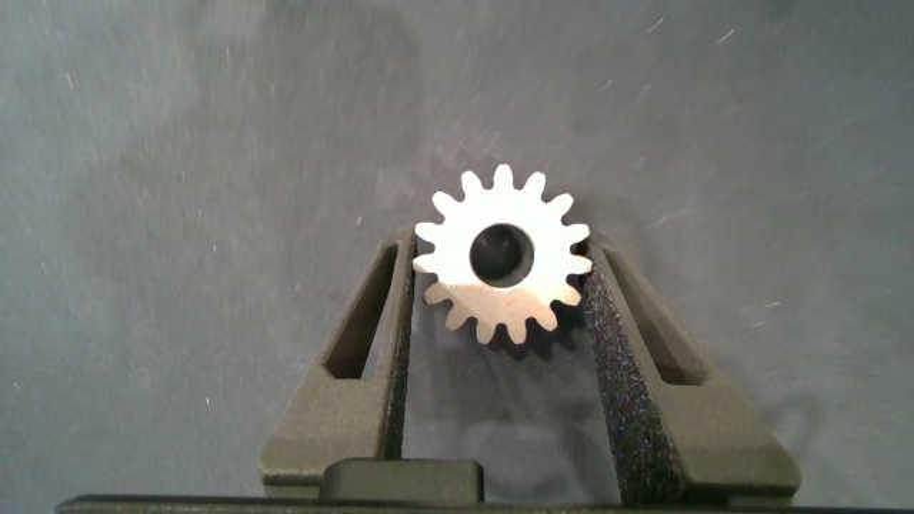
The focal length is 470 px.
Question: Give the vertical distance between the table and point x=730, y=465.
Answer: It's 7.8 cm up.

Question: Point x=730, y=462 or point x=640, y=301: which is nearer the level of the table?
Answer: It's point x=640, y=301.

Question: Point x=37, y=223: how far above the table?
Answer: Its height is 0.0 cm.

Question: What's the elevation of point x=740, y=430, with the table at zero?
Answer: Its height is 7.4 cm.

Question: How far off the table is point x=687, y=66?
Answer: Its height is 0.0 cm.

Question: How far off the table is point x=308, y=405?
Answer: Its height is 7.1 cm.

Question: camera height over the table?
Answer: The camera is at 14.1 cm.

